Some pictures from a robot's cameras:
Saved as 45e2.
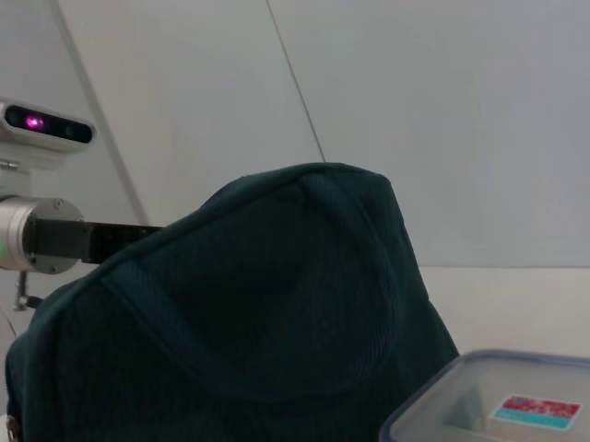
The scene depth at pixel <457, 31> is 540mm.
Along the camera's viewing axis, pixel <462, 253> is 649mm out.
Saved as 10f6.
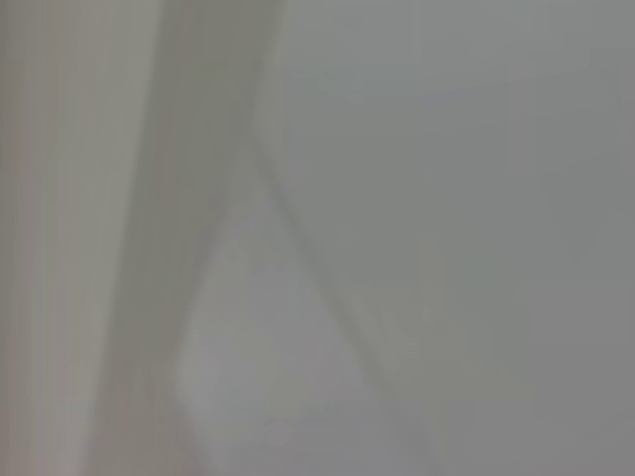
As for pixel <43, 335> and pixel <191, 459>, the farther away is pixel <43, 335>.
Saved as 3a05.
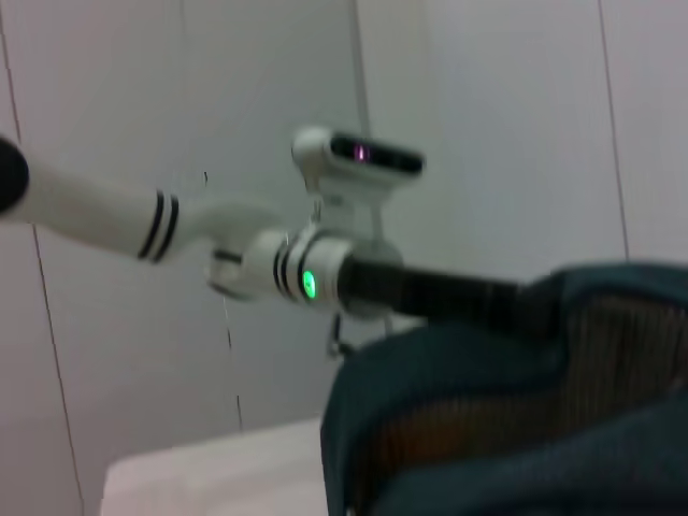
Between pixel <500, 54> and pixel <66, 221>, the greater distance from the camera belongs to pixel <500, 54>.
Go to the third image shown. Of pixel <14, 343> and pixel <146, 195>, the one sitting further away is pixel <14, 343>.
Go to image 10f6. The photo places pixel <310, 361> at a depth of 925mm.
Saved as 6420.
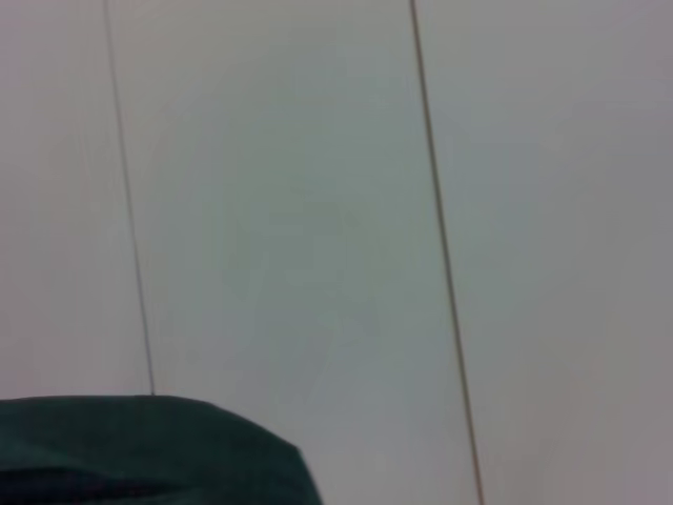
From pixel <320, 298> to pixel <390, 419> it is 127mm.
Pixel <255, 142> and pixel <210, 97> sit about 76mm from each other.
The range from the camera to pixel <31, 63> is 831mm.
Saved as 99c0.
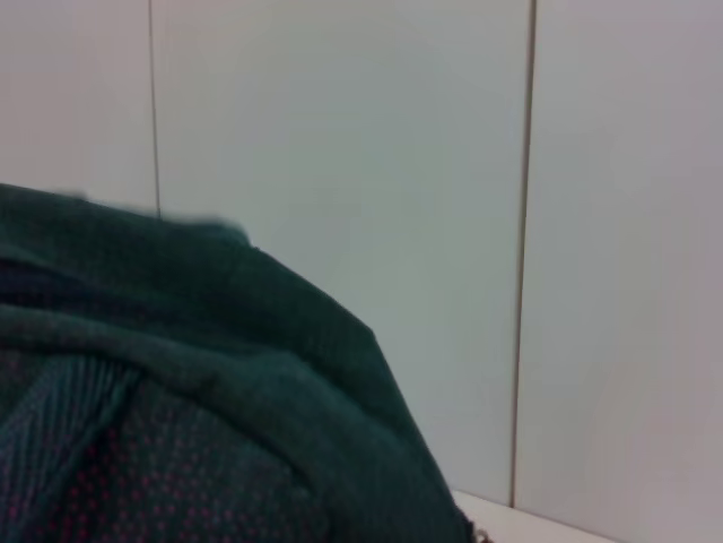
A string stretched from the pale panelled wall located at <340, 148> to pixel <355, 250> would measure 82mm.
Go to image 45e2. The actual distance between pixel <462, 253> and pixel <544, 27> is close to 264mm.
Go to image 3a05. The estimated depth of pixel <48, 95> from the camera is 1328mm.
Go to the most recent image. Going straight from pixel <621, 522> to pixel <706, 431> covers 86mm.
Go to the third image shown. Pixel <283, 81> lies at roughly 1428mm from the camera.
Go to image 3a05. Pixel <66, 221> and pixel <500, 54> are 655mm apart.
